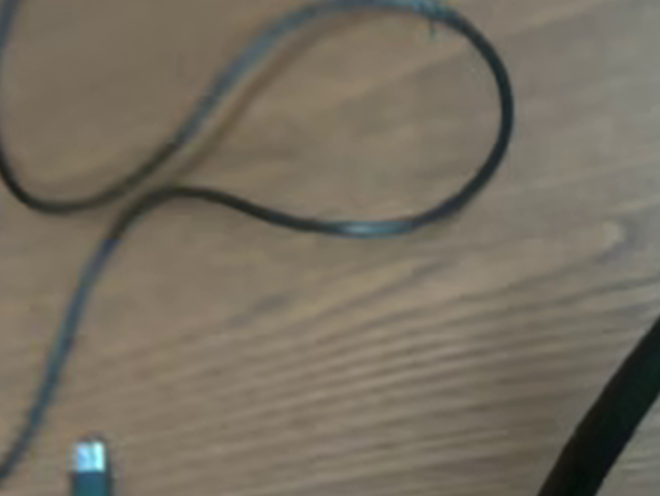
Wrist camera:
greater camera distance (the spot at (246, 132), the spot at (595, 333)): the spot at (246, 132)
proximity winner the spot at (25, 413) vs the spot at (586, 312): the spot at (586, 312)
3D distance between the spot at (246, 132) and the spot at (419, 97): 8.2 cm
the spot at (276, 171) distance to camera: 44.0 cm
